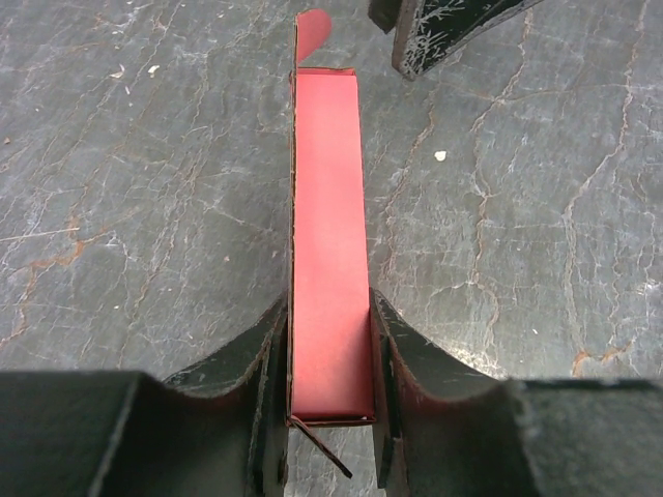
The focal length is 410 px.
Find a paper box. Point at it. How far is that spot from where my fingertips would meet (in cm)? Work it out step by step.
Where the fingertips would meet: at (331, 302), depth: about 14.9 cm
Paper box: at (329, 378), depth: about 11.1 cm
Forward = object depth - fingertip depth = 11.1 - 14.9 = -3.8 cm
Right of the fingertips: about 0.0 cm
Down from the fingertips: about 1.6 cm
Distance = sqrt(forward^2 + right^2 + down^2) = sqrt((-3.8)^2 + 0.0^2 + 1.6^2) = 4.1 cm
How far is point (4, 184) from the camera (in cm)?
24.7
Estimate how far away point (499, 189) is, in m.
0.23
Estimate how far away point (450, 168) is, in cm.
23.5
